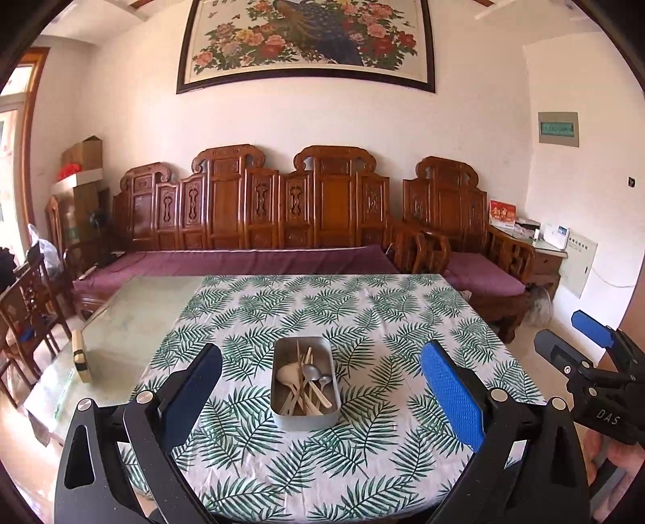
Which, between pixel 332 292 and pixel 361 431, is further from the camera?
pixel 332 292

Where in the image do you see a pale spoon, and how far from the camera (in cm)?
[287,374], 47.6 cm

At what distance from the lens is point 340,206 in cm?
151.4

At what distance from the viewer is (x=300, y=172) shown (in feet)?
4.80

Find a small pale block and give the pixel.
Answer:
[81,361]

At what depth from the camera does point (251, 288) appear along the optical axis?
0.85 m

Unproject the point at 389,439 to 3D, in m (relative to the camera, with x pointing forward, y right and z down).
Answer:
(0.360, 0.120, 0.294)

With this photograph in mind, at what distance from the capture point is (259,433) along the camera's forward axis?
0.37 m

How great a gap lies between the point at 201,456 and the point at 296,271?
3.229 feet

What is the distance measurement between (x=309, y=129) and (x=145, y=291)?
131.0 centimetres

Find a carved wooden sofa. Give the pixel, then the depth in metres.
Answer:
(262,210), 1.500 metres

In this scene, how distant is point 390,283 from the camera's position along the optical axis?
0.91 m

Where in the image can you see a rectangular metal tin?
(282, 415)

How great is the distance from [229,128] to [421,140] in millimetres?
1294

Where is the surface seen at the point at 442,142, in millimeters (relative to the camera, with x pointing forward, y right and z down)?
(1418, 849, -930)

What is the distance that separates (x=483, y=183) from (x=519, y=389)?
1666 mm

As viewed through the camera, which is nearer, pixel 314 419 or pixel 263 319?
pixel 314 419

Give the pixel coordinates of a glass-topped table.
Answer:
(133, 315)

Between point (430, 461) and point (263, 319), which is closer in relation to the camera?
point (430, 461)

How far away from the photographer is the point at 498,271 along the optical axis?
4.124ft

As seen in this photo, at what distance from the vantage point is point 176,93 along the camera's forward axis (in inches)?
46.71

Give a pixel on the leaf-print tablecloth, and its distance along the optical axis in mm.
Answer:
[383,323], 685 mm

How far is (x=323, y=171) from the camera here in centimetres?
146.4
